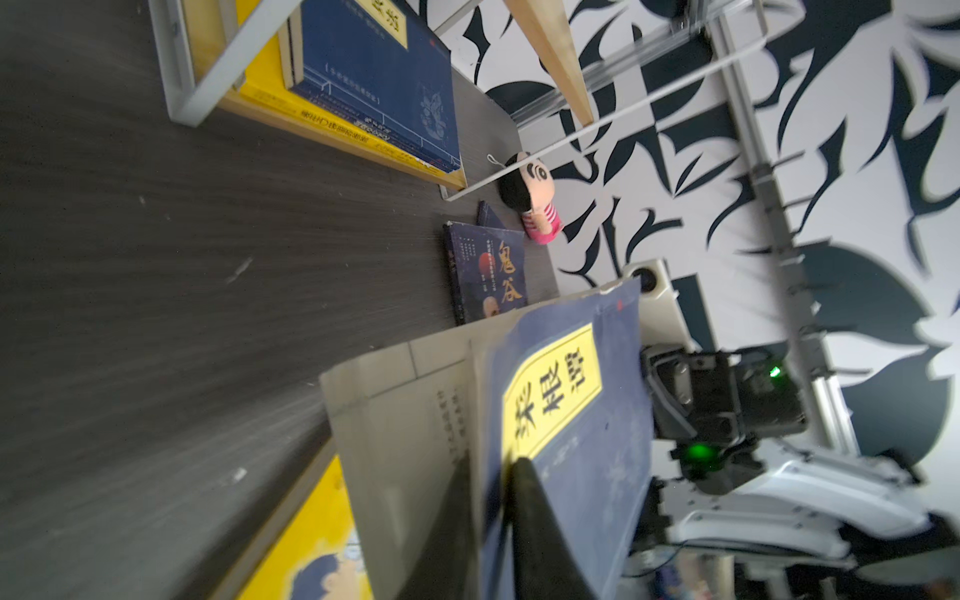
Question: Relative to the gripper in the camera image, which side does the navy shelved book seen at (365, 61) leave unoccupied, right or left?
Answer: Right.

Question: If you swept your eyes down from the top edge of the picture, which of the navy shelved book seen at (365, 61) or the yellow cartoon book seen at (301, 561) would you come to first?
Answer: The navy shelved book.

